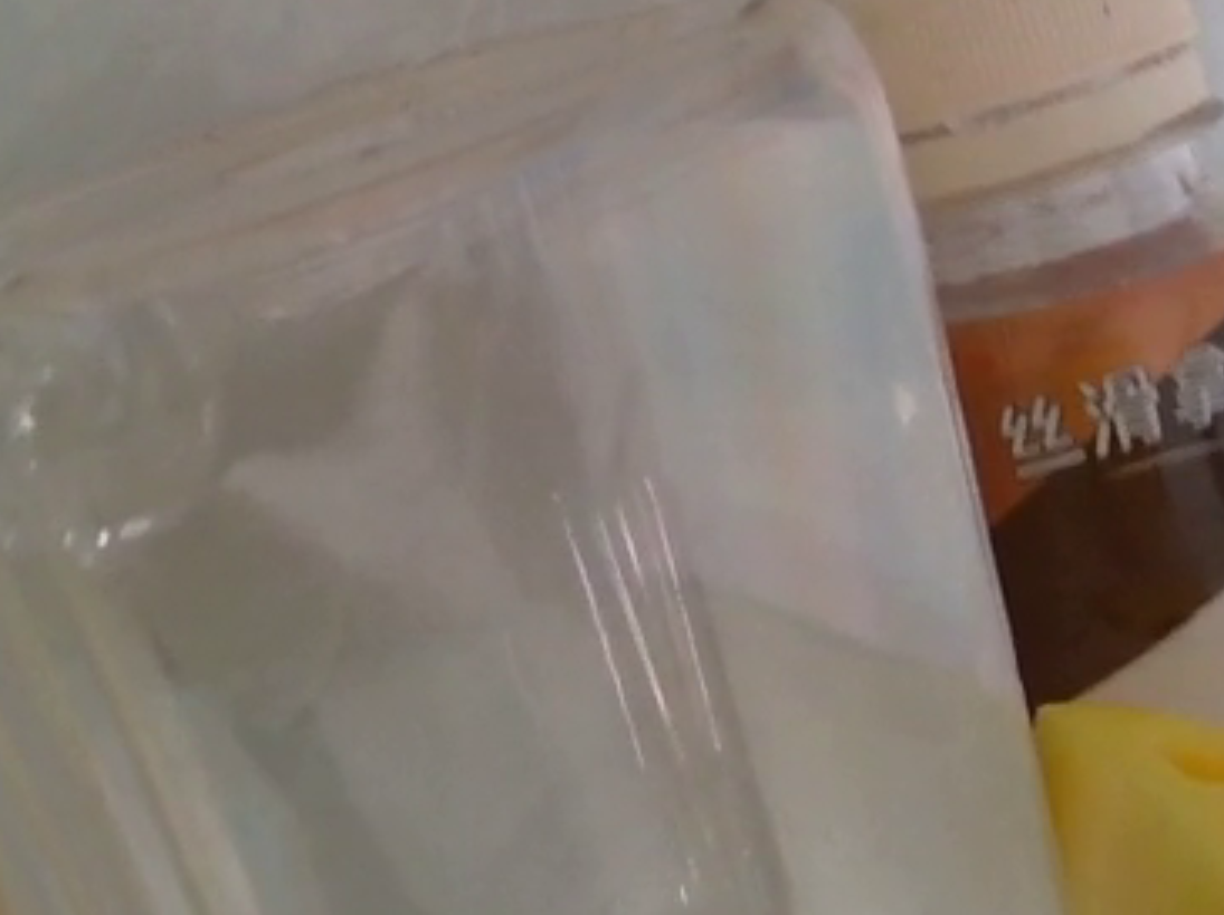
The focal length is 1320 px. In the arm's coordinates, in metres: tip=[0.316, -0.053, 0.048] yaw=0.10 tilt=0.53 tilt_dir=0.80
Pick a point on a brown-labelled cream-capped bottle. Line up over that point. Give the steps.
Brown-labelled cream-capped bottle: pixel (1138, 467)
Spot straight below the gripper: (417, 617)
Error right in the image ≈ 0.046 m
Error up in the image ≈ 0.018 m
Image right, in the arm's axes = (cos(yaw), sin(yaw)) = (cos(0.10), sin(0.10)) = (0.995, 0.100)
Image up, in the arm's axes = (-sin(yaw), cos(yaw)) = (-0.100, 0.995)
Move = error right · image right + error up · image up = 0.046 · (0.995, 0.100) + 0.018 · (-0.100, 0.995) = (0.044, 0.023) m
New position = tip + move = (0.316, -0.053) + (0.044, 0.023) = (0.360, -0.030) m
Length of the move = √(0.044² + 0.023²) = 0.050 m
Lined up before the move (within 0.02 m)? 0.050 ≥ 0.02, so no
